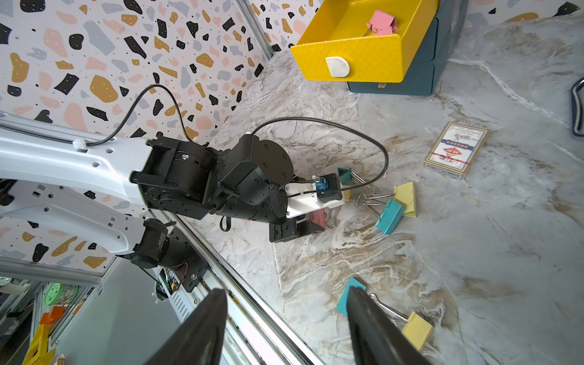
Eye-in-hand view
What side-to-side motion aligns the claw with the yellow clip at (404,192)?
right: 19.5 cm
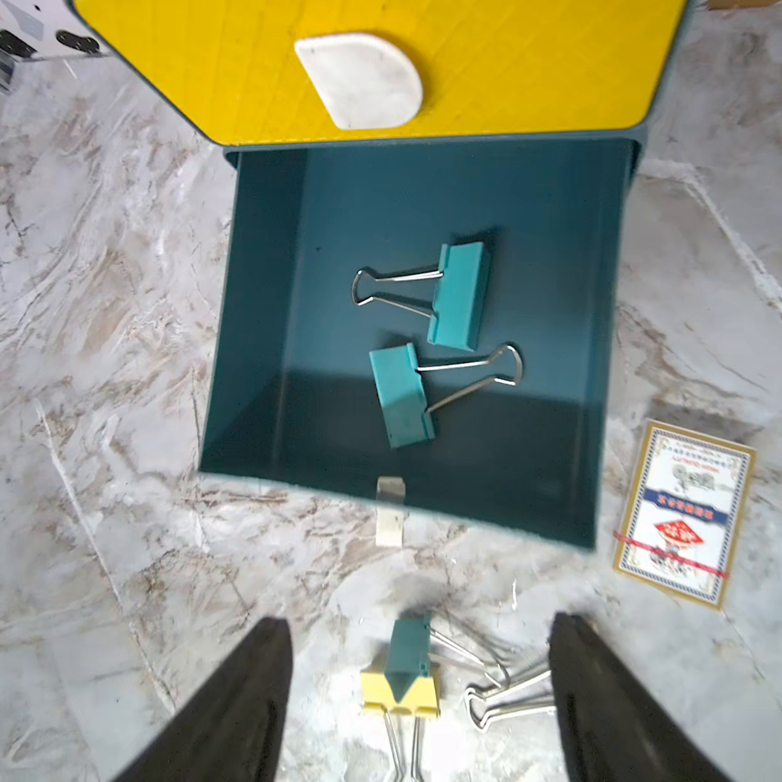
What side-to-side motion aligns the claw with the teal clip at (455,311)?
right: 1.5 cm
